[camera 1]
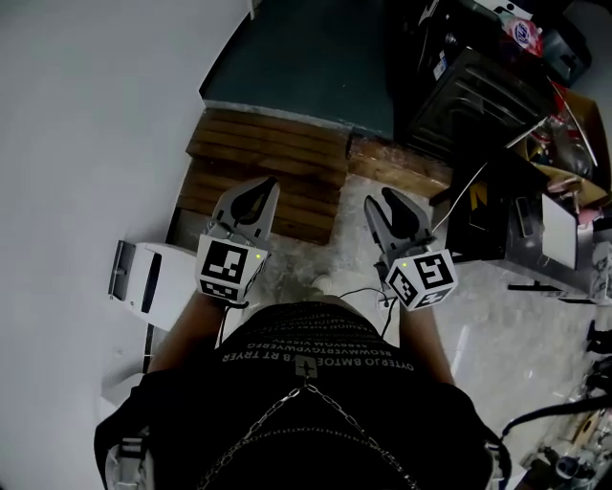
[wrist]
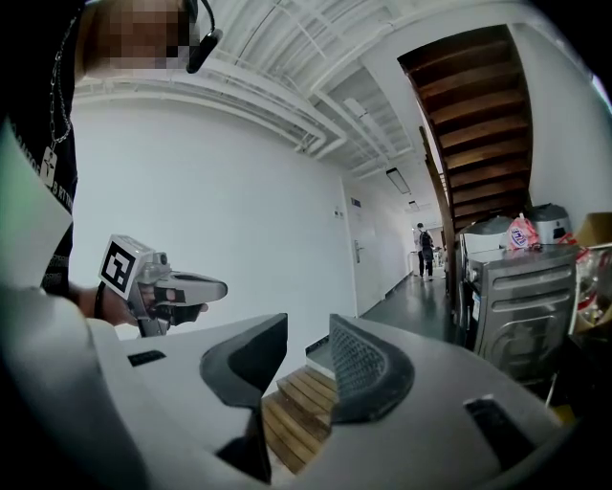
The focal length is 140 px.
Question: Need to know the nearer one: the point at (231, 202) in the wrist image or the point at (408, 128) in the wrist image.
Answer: point at (231, 202) in the wrist image

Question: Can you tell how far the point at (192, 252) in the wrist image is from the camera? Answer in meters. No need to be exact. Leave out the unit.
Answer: 0.8

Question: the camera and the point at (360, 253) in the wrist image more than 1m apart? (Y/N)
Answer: Y

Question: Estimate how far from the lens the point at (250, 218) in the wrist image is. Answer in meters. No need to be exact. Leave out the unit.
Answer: 1.1

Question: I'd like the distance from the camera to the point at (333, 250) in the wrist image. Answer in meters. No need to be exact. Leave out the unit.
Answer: 1.7

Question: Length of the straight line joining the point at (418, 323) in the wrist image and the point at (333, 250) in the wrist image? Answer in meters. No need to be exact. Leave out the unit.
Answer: 1.5

